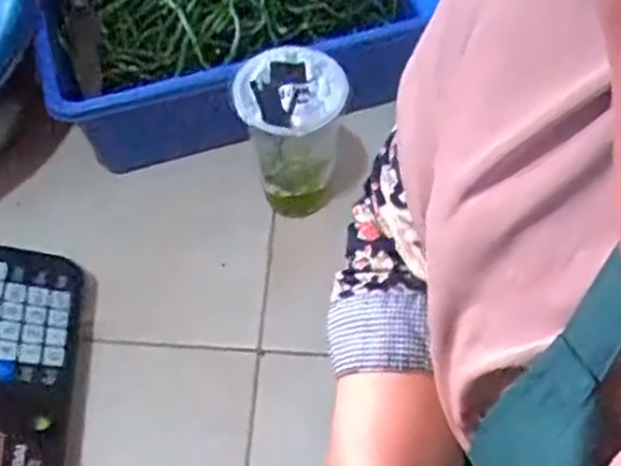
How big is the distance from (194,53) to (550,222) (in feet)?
1.648

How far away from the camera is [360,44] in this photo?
2.085 ft

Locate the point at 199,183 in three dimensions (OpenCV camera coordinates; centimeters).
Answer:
(-11.1, -5.0, 73.1)

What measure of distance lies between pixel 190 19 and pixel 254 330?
302 millimetres

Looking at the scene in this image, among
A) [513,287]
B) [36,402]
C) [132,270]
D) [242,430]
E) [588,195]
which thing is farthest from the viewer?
[132,270]

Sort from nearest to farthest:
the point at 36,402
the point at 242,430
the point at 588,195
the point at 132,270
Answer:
the point at 588,195, the point at 36,402, the point at 242,430, the point at 132,270

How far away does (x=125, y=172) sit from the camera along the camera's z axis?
2.356ft

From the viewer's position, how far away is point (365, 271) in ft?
1.435

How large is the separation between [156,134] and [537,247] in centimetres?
49.0

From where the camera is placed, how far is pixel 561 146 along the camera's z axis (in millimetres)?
235

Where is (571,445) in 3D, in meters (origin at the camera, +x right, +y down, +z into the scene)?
(0.086, 0.070, 0.244)

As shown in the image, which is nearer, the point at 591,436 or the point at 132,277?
the point at 591,436

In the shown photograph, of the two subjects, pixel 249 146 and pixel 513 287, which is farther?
pixel 249 146

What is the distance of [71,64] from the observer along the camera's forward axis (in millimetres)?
704

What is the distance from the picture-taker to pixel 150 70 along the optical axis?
67.3 cm

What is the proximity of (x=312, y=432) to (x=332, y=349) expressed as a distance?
8.77 inches

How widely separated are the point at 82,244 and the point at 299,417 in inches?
10.31

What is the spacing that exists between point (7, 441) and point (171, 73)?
343 mm

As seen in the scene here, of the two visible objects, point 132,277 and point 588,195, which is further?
point 132,277

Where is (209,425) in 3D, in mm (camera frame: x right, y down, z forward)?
(-86, 164, 625)

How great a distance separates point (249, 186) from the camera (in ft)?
2.384

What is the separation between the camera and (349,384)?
0.418m

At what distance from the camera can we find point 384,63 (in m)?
0.679
